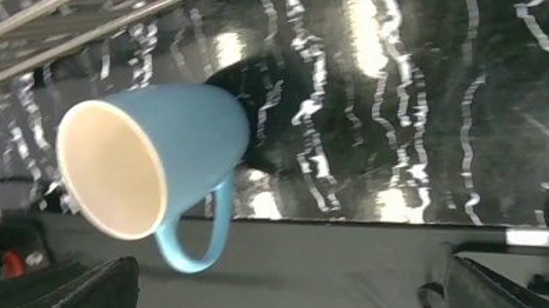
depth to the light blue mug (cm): 34.5
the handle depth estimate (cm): 32.0
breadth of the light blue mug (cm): 11.1
